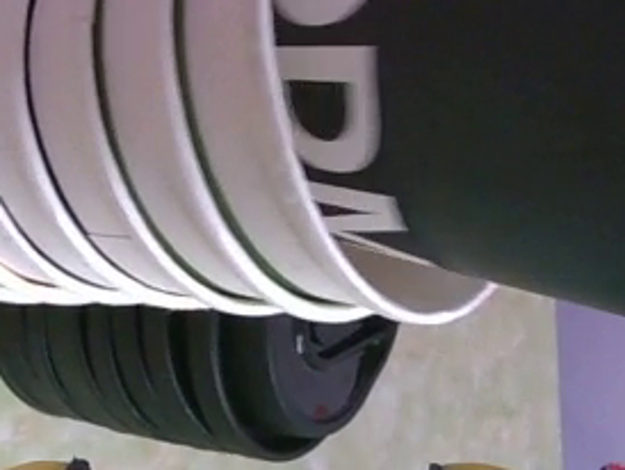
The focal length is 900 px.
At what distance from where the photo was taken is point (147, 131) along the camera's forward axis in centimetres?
12.8

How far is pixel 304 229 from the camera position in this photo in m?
0.124

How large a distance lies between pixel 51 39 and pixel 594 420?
733mm

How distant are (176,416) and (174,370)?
17mm

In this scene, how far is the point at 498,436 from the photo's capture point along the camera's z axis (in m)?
0.646

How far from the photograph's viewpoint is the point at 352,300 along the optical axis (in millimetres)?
136

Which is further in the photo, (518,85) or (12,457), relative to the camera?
(12,457)

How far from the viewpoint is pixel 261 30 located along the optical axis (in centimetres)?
11.3

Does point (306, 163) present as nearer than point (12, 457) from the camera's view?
Yes

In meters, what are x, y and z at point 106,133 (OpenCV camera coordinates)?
(-0.032, -0.016, 0.135)

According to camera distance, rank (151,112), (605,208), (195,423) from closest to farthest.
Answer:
1. (605,208)
2. (151,112)
3. (195,423)

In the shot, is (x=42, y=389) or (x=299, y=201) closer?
(x=299, y=201)

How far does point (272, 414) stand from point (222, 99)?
0.157 meters

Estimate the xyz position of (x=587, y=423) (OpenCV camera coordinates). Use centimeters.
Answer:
(23.2, 15.8, 79.2)

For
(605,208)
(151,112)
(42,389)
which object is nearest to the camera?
(605,208)

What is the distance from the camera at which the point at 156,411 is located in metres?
0.273

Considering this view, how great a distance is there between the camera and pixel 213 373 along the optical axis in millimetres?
252

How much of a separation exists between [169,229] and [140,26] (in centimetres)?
3.2

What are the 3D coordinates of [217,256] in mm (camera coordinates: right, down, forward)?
(-15, 3, 136)

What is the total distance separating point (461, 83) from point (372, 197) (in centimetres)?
2.3

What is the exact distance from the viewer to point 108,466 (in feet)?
1.184

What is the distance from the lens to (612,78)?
0.096 metres
